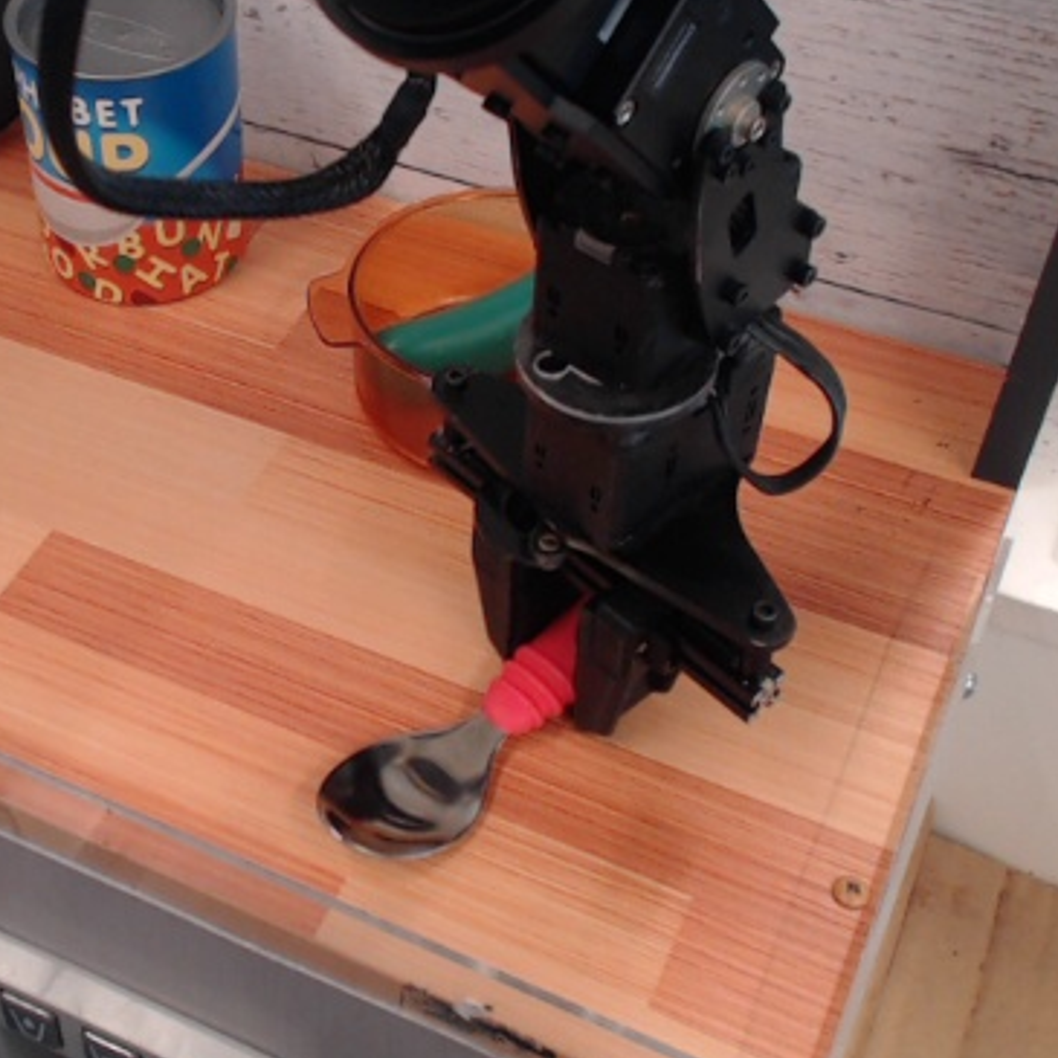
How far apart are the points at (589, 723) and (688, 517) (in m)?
0.063
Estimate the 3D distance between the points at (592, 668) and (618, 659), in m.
0.012
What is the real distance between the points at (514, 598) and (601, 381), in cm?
8.7
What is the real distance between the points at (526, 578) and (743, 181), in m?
0.137
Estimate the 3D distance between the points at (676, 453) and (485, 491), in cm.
5.5
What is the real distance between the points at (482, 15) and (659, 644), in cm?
18.9
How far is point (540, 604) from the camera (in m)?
0.428
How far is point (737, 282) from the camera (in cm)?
32.4
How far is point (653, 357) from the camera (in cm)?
33.3
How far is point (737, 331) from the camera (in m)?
0.336
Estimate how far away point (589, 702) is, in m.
0.409
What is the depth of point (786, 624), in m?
0.359
